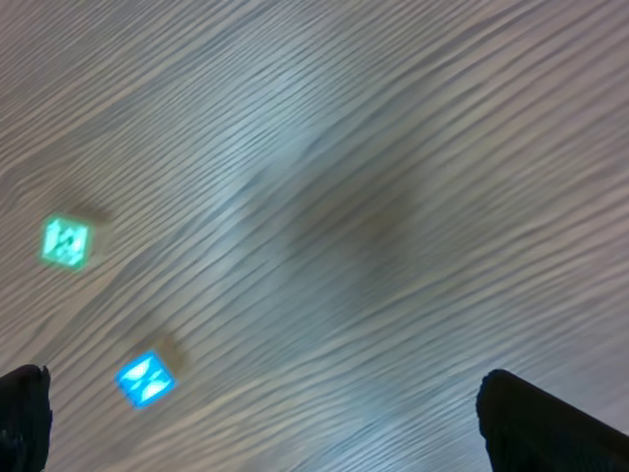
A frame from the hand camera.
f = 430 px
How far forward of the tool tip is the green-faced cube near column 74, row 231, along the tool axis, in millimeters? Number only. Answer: 172
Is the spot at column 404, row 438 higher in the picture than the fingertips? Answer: no
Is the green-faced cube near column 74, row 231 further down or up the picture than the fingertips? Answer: up
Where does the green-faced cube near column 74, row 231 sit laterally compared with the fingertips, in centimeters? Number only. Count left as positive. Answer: 12.9
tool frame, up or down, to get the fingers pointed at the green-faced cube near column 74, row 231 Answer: down
